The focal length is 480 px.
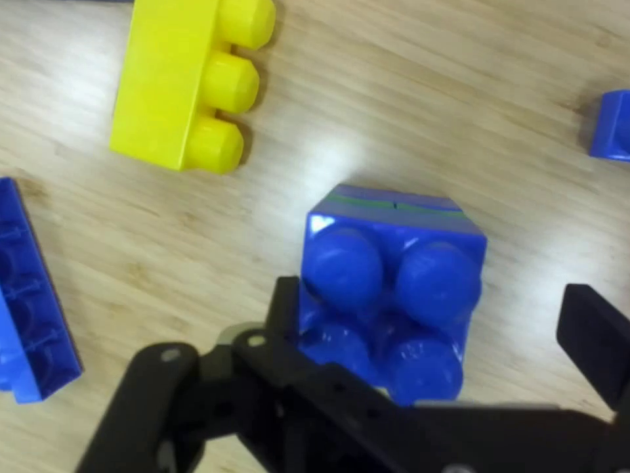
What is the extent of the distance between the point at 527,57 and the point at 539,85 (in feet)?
0.05

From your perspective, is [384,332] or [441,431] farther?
[384,332]

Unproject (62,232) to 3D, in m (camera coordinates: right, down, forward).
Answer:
(-0.151, -0.002, 0.300)

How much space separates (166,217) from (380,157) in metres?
0.13

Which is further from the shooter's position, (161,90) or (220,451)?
(220,451)

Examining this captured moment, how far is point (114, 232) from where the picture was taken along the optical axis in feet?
0.96

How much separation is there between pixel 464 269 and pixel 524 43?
0.14 m

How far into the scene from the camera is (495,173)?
0.811 feet

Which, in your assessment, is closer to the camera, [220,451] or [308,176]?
[308,176]

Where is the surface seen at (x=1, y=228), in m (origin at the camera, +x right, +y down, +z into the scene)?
(-0.177, -0.004, 0.286)

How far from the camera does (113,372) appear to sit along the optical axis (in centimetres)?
31.7

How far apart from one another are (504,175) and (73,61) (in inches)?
9.49

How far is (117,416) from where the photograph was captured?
0.09 m

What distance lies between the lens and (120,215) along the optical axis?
29.1 centimetres

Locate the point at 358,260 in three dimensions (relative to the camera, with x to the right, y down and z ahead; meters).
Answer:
(0.014, 0.008, 0.156)

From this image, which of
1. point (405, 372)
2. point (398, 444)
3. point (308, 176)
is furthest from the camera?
point (308, 176)

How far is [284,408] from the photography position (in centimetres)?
9.6

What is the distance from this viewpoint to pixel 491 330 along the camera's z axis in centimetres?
26.6

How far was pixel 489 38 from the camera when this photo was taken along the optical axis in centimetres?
23.3

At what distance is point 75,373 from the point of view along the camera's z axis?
1.026 feet

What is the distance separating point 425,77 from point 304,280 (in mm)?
138

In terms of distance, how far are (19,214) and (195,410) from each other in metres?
0.24

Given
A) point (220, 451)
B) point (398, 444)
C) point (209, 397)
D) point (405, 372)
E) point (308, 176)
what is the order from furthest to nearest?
point (220, 451)
point (308, 176)
point (405, 372)
point (209, 397)
point (398, 444)
